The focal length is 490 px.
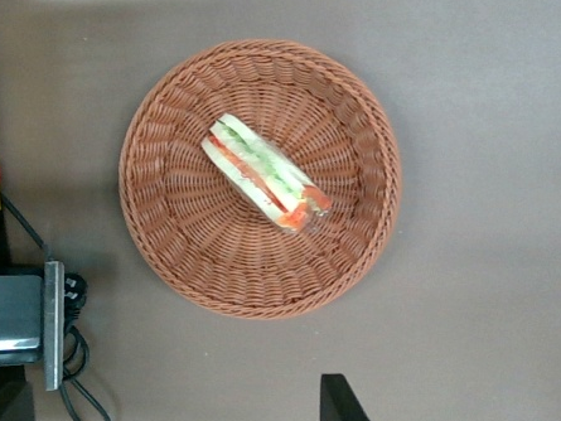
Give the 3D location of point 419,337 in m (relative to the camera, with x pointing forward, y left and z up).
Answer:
(0.600, -0.166, -0.153)

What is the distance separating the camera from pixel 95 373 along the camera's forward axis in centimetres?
61.8

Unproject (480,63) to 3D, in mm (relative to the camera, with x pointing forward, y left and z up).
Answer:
(537, -213, 157)

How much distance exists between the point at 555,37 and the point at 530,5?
1.69 inches

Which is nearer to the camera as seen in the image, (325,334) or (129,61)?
(129,61)

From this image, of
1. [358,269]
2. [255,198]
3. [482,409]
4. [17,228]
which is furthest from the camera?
[482,409]

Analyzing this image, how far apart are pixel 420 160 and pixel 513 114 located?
0.11 metres

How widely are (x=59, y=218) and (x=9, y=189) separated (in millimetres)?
70

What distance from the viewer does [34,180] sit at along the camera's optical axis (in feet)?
1.86

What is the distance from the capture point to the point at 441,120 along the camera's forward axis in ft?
1.80

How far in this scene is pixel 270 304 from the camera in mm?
541

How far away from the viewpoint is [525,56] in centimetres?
53.5

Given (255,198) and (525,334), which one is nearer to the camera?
(255,198)

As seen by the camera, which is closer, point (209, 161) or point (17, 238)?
point (209, 161)

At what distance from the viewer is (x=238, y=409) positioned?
623mm

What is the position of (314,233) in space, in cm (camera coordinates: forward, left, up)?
(55.8, -3.8, -2.7)

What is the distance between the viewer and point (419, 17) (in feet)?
1.73

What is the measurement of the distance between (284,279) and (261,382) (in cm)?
15.2

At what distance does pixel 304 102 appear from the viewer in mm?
531

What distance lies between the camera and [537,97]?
1.782 feet

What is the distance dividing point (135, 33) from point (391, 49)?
0.920ft

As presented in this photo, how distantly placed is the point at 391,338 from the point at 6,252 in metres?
0.48

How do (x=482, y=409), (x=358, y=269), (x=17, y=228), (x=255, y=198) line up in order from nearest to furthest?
1. (x=255, y=198)
2. (x=358, y=269)
3. (x=17, y=228)
4. (x=482, y=409)
